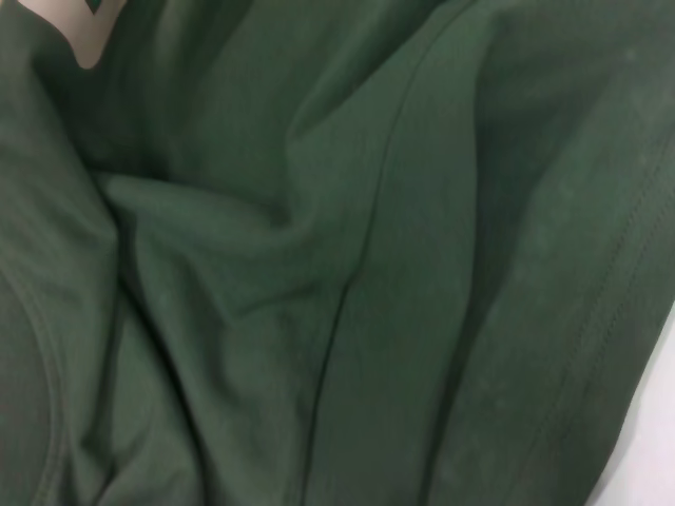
Input: Which one's further back, point [372, 228] or point [100, 75]? Answer in a sentence.
Output: Between point [372, 228] and point [100, 75], the more distant from the lens is point [100, 75].
Input: what is distance of point [434, 216] to the camera
Give it in centimeters. Answer in a sentence.
Output: By my estimate, point [434, 216] is 16.7 centimeters from the camera.
Input: Please give distance of point [100, 75] from point [434, 216]. Give it in centimeters. Answer in a sentence.
Output: The segment joining point [100, 75] and point [434, 216] has a length of 10.9 centimeters.
Input: How far is point [160, 148] away from point [233, 241] in centimeters? Answer in a sentence.
Output: Taking depth into account, point [160, 148] and point [233, 241] are 4.4 centimeters apart.
Input: Checking: how far is point [160, 148] from my camera right now in centimeters? Answer in a sentence.
Output: Looking through the camera, point [160, 148] is about 19.6 centimeters away.
